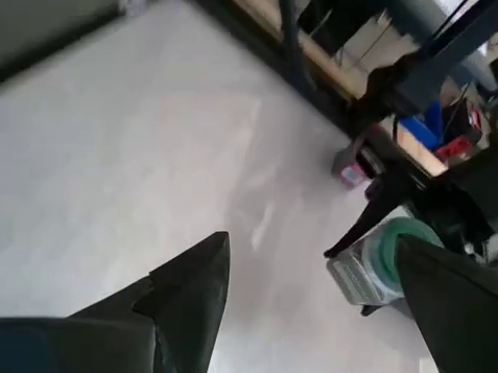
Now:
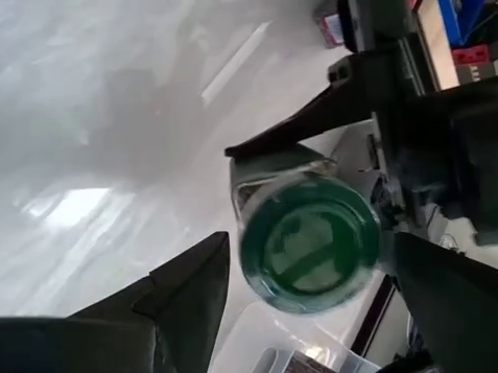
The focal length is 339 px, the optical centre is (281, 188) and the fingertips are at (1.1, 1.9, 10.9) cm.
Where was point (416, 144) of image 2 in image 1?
[435, 208]
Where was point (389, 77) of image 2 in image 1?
[404, 179]
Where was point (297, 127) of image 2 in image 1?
[362, 225]
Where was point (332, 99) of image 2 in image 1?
[376, 203]
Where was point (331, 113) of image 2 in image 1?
[377, 211]
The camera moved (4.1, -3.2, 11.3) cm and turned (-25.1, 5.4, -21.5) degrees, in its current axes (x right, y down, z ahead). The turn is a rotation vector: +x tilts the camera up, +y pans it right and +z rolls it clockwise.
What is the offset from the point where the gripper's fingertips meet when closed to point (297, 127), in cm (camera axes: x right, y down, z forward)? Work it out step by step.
Same point in image 1: (362, 225)
Lens distortion: small
With the camera's turn undone = (362, 225) rotated by (25.1, -5.4, 21.5) degrees = (340, 99)
Shift in x = 340 - 297 = 43 px
Pixels from centre = 340 - 281 = 59 px
Depth = (focal length × move right - pixels from centre × move ahead) / shift = (339 × 4.1 - 59 × 11.3) / 43 = (1389.9 - 666.7) / 43 = 723.2 / 43 = 16.8 cm
Right of the camera = (x - centre x) × depth / focal length = (297 - 281) × 16.8 / 339 = 0.8 cm
Down from the camera = (y - centre y) × depth / focal length = (127 - 188) × 16.8 / 339 = -3.0 cm
From the fingertips = (right, down, depth) - fingertips = (0.8, -3.0, 16.8) - (1.1, 1.9, 10.9) = (-0.3, -4.9, 5.9) cm
Between the fingers? no
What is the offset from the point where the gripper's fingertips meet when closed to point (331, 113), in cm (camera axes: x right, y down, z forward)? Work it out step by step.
Same point in image 1: (377, 211)
Lens distortion: small
With the camera's turn undone = (377, 211) rotated by (25.1, -5.4, 21.5) degrees = (360, 91)
Shift in x = 360 - 331 = 29 px
Pixels from centre = 360 - 281 = 79 px
Depth = (focal length × move right - pixels from centre × move ahead) / shift = (339 × 4.1 - 79 × 11.3) / 29 = (1389.9 - 892.7) / 29 = 497.2 / 29 = 17.1 cm
Right of the camera = (x - centre x) × depth / focal length = (331 - 281) × 17.1 / 339 = 2.5 cm
Down from the camera = (y - centre y) × depth / focal length = (113 - 188) × 17.1 / 339 = -3.8 cm
From the fingertips = (right, down, depth) - fingertips = (2.5, -3.8, 17.1) - (1.1, 1.9, 10.9) = (1.4, -5.7, 6.2) cm
Between the fingers? no
